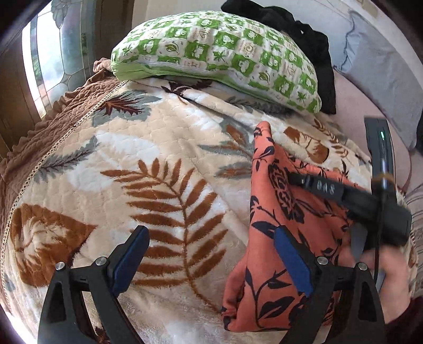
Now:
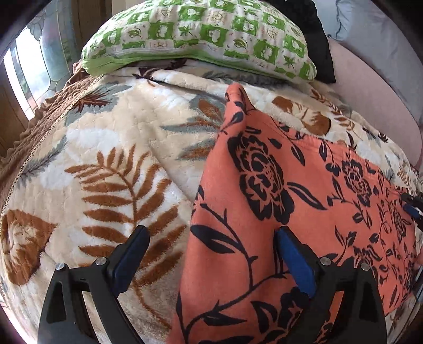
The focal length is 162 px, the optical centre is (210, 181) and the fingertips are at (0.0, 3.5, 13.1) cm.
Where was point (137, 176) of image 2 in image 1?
[183, 187]
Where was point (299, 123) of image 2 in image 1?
[304, 152]
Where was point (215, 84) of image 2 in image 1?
[242, 112]
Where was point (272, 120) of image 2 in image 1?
[284, 152]
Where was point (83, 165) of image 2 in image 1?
[123, 171]
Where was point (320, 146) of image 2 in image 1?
[319, 173]
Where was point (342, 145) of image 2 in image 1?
[336, 171]
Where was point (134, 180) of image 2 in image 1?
[181, 191]
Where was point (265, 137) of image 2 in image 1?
[281, 166]
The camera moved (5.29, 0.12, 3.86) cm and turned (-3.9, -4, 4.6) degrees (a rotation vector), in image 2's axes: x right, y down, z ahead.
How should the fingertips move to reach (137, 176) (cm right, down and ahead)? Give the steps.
Same point in image 1: (183, 187)
Lens distortion: too large to triangulate
Depth ≈ 14.4 cm
Right of the camera ≈ -7.1 cm
Down from the camera ≈ -0.6 cm
Offset = (right, down, depth) − fingertips = (-7.1, -0.6, 14.4) − (0.0, 3.5, 13.1) = (-7.1, -4.1, 1.3) cm
Between the fingers? no
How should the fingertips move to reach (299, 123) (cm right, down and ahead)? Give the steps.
Same point in image 1: (304, 152)
Lens distortion: too large to triangulate
Depth ≈ 19.6 cm
Right of the camera ≈ 12.7 cm
Down from the camera ≈ -8.4 cm
Offset = (right, down, depth) − fingertips = (12.7, -8.4, 19.6) − (0.0, 3.5, 13.1) = (12.7, -11.9, 6.5) cm
Between the fingers? no
